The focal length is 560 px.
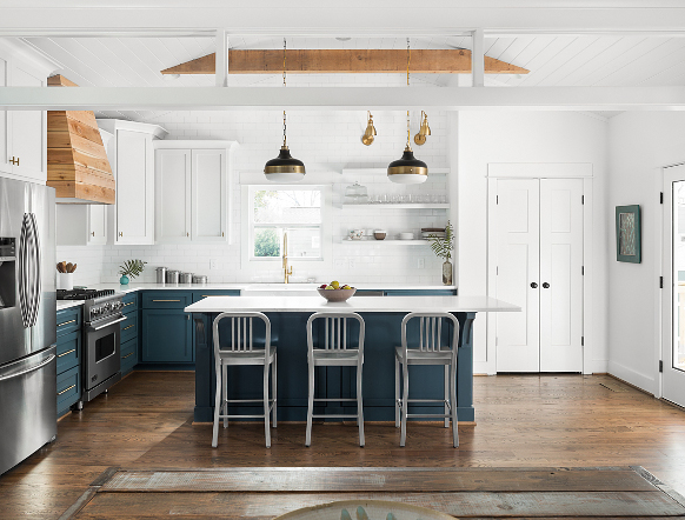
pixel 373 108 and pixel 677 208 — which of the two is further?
pixel 677 208

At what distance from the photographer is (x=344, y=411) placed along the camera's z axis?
4413 mm

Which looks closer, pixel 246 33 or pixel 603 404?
pixel 246 33

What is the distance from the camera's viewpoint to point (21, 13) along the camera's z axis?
9.37ft

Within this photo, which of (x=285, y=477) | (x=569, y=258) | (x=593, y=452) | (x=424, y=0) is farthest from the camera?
(x=569, y=258)

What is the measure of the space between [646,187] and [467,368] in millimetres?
2605

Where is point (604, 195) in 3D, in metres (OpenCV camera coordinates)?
(2.86, -0.70, 5.99)

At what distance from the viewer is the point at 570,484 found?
1.35 m

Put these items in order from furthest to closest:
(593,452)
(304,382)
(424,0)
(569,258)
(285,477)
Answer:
(569,258), (304,382), (593,452), (424,0), (285,477)

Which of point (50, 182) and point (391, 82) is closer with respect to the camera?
point (50, 182)

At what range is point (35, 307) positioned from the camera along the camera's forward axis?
3.62m

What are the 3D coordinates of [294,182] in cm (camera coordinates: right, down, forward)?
(-59, -96, 692)

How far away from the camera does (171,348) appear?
242 inches

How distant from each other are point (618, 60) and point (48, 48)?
443cm

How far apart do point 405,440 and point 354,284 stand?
305 centimetres

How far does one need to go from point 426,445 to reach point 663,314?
106 inches

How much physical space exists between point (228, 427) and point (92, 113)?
10.5ft

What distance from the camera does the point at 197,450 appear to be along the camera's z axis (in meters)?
3.82

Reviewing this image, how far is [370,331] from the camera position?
14.5 feet

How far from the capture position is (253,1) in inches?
112

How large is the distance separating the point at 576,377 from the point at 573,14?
13.9 ft

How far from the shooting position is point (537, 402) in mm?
4938

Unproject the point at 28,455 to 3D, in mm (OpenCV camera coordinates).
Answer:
(-1981, 1238, 3608)
